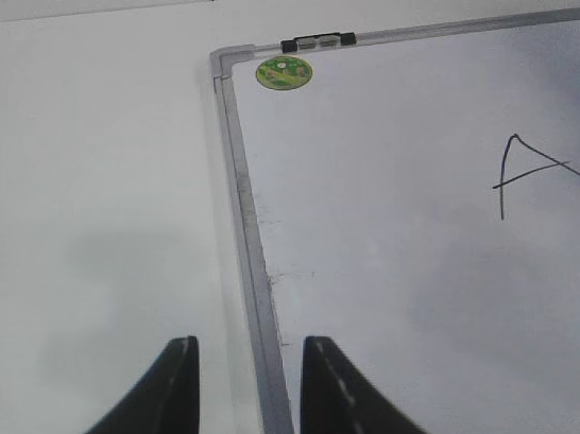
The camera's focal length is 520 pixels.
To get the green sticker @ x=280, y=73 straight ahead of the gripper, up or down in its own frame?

up

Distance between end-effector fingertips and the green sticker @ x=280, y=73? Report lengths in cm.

roughly 44.1cm

